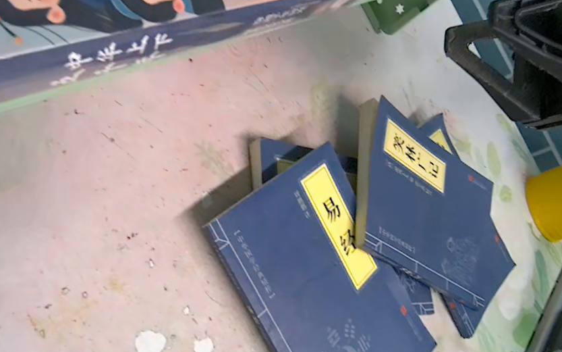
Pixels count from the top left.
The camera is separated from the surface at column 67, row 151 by 0.272 m.
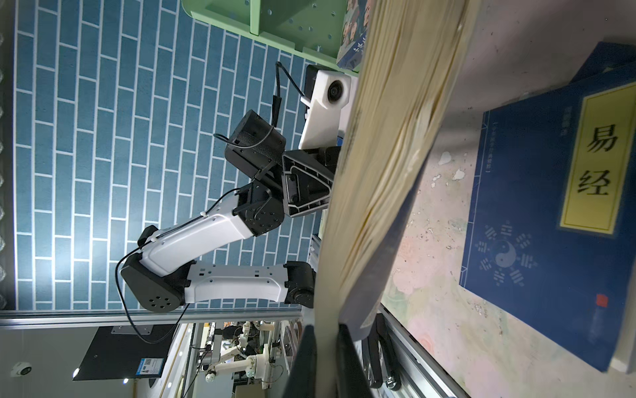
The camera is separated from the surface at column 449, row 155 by 0.310 m.
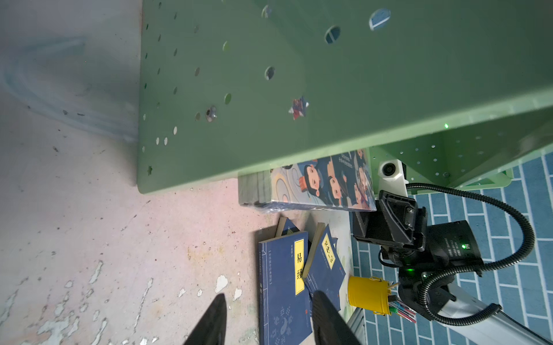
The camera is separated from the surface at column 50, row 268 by 0.141 m.
